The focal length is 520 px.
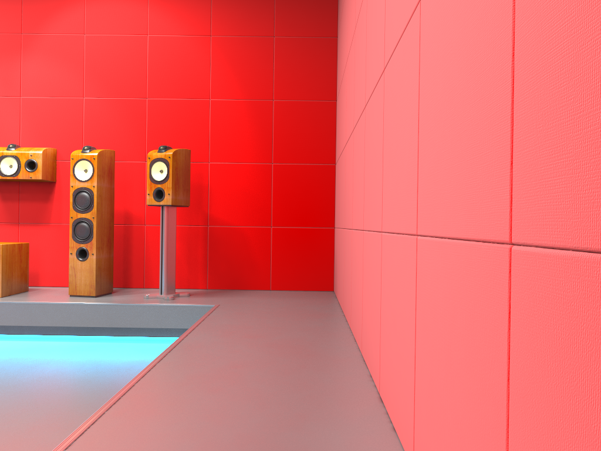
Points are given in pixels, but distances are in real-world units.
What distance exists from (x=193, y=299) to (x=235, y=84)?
1.72 meters

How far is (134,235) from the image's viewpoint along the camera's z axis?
4110 millimetres

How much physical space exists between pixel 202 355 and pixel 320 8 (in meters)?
3.07

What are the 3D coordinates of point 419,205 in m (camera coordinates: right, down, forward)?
(0.25, -0.04, 1.07)

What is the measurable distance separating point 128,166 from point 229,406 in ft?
9.95

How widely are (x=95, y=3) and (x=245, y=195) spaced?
192 cm

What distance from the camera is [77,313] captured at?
332 centimetres

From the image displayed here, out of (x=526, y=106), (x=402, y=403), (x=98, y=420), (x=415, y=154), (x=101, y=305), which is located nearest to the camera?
(x=526, y=106)

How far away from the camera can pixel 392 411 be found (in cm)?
137

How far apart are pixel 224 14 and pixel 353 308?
2.76m

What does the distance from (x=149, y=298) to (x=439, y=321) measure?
2978 mm

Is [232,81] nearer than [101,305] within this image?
No

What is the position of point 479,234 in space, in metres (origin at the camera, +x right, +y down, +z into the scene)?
(0.24, 0.01, 0.71)

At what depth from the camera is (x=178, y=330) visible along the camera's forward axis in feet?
11.5

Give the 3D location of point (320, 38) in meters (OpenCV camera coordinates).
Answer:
(0.15, -1.47, 4.10)

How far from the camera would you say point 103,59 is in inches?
162

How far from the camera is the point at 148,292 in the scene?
387 centimetres

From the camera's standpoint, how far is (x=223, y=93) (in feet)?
13.5

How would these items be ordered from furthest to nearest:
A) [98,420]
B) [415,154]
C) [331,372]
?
[331,372]
[98,420]
[415,154]

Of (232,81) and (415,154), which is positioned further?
(232,81)

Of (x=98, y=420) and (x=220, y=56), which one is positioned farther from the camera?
(x=220, y=56)

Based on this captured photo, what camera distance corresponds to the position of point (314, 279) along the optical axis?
410 cm

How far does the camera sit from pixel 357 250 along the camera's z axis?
2.34m
